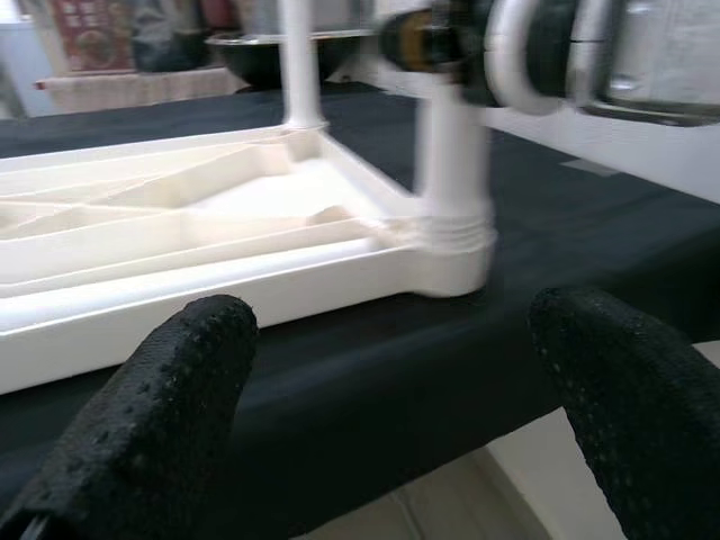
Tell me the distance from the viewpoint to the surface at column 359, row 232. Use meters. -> 0.303 m.
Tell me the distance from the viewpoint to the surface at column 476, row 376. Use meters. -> 0.276 m.
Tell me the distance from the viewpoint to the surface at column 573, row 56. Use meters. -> 0.169 m.
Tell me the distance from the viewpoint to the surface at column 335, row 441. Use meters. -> 0.250 m.
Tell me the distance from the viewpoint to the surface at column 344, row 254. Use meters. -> 0.282 m.
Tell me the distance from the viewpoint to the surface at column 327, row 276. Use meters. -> 0.261 m.
